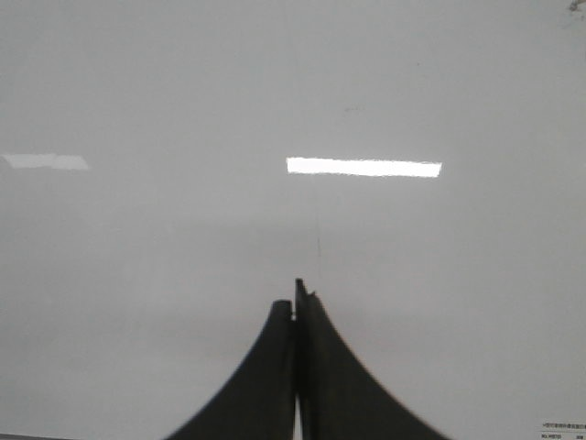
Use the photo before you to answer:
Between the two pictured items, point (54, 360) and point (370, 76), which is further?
point (54, 360)

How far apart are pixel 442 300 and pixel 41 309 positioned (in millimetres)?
294

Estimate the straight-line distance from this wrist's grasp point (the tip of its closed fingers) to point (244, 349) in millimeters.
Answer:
227

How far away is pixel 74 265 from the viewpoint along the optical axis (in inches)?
13.25

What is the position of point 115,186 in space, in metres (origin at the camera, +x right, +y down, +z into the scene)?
(-0.128, -0.017, 0.331)

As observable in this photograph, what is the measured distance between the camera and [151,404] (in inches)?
13.33

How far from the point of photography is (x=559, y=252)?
12.27 inches

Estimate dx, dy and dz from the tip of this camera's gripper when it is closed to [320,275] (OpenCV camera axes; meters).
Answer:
(0.018, 0.015, 0.205)

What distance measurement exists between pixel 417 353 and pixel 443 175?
0.416 ft

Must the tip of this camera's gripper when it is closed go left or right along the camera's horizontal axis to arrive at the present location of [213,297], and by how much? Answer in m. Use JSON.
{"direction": "left", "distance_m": 0.059}

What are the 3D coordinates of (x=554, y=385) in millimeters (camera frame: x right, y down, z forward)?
(187, 124, 322)

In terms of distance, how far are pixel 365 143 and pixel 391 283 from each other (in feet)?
0.329

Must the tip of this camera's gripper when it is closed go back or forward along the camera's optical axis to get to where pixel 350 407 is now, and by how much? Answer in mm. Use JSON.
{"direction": "back", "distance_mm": 48}

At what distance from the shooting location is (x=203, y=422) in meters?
0.065

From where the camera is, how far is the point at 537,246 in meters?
0.312

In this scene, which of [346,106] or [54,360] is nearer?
[346,106]

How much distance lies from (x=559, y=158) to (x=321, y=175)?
6.35 inches

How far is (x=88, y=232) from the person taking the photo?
335 mm

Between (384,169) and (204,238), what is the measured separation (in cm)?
13.7

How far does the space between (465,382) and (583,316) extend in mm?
93

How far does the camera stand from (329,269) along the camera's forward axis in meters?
0.321

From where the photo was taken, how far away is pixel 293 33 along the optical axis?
0.318 m

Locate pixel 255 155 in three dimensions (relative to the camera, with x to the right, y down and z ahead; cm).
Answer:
(-2.4, -3.9, 32.2)

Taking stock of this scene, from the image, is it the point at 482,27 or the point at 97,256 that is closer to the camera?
the point at 482,27

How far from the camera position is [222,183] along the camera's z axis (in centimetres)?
32.4
